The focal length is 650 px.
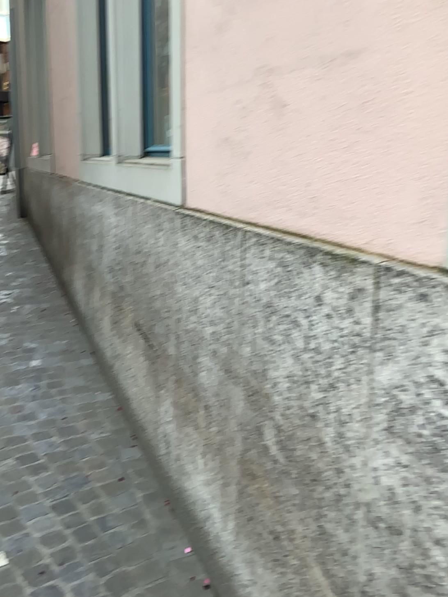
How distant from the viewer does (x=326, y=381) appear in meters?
1.38

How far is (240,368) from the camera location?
5.91 feet

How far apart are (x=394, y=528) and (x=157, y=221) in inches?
59.7

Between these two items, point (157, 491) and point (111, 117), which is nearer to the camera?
point (157, 491)

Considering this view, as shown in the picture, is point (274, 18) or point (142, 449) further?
point (142, 449)

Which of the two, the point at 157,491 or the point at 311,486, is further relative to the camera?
the point at 157,491

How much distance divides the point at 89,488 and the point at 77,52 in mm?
2868

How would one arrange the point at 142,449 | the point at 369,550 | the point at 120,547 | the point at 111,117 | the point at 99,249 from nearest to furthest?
1. the point at 369,550
2. the point at 120,547
3. the point at 142,449
4. the point at 99,249
5. the point at 111,117

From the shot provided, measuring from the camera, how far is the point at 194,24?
6.65 feet

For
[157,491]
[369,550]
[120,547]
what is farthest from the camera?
[157,491]

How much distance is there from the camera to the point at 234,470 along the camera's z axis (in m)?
1.88

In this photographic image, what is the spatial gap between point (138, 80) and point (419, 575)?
2730 millimetres

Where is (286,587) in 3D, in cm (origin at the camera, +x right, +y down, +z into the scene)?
(15, 68, 159)

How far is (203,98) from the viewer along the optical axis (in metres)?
2.00

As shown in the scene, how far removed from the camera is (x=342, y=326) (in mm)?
1318

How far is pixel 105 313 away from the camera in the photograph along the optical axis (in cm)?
331

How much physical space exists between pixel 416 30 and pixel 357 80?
7.0 inches

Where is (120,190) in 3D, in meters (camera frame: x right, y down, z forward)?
(-0.47, -0.49, 2.93)

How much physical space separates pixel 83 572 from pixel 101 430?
0.96 meters

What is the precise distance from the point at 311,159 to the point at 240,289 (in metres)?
0.47

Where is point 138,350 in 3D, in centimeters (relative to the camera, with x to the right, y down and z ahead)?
(-35, 22, 274)

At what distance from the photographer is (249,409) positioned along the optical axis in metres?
1.76

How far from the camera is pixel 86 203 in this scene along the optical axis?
3693 mm
